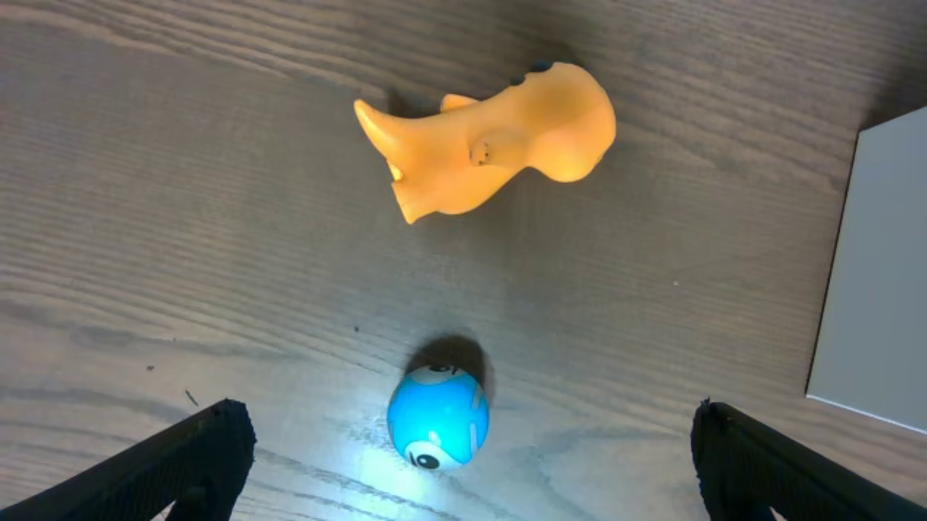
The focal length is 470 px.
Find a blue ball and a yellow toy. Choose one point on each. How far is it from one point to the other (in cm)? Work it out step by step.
Blue ball: at (439, 405), depth ≈ 25.2 cm
Yellow toy: at (455, 152), depth ≈ 25.4 cm
Offset in the image plane ≈ 13.6 cm
Depth offset = 25.4 - 25.2 = 0.2 cm
Distance = sqrt(offset in the image plane^2 + depth offset^2) = sqrt(13.6^2 + 0.2^2) = 13.6 cm
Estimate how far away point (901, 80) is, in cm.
32.5
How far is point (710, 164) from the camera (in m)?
0.319
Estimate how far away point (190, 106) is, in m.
0.315
